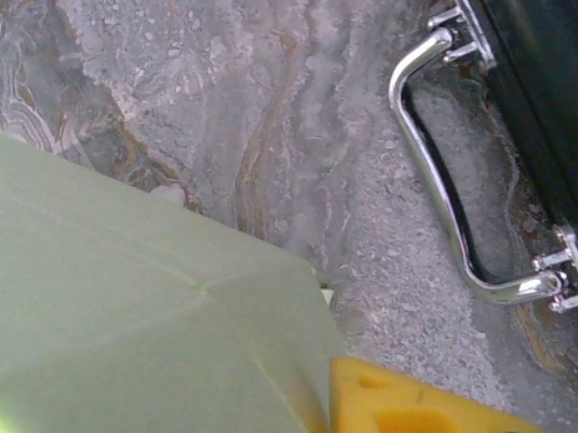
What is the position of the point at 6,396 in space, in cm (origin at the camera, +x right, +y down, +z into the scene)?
(-3.6, 2.3, 6.4)

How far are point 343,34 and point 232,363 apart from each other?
17.0cm

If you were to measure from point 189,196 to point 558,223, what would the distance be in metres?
0.150

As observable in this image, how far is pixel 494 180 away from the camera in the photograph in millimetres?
197

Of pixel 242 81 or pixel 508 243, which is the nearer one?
pixel 508 243

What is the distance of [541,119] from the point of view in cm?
15.0

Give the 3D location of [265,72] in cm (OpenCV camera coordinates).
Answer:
(-1.1, -6.5, 22.0)

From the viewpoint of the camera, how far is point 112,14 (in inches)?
9.33

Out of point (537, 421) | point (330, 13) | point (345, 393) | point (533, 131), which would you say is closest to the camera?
point (345, 393)

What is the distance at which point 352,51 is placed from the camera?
0.698ft

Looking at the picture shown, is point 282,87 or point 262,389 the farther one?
point 282,87

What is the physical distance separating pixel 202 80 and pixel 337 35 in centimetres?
6.5

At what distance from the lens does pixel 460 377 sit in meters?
0.193

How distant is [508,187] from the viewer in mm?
196

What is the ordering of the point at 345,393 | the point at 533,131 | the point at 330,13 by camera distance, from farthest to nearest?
the point at 330,13 → the point at 533,131 → the point at 345,393

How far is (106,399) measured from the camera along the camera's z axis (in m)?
0.070

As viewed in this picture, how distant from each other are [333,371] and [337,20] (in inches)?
6.85

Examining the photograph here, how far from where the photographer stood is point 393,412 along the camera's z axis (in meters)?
0.072

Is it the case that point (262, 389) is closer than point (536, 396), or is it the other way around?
point (262, 389)

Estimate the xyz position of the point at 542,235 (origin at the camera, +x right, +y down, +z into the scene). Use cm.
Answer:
(10.1, 0.7, 19.2)

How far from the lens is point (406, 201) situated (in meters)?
0.203

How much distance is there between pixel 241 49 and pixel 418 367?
0.521ft

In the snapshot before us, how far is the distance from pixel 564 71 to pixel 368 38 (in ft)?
0.310
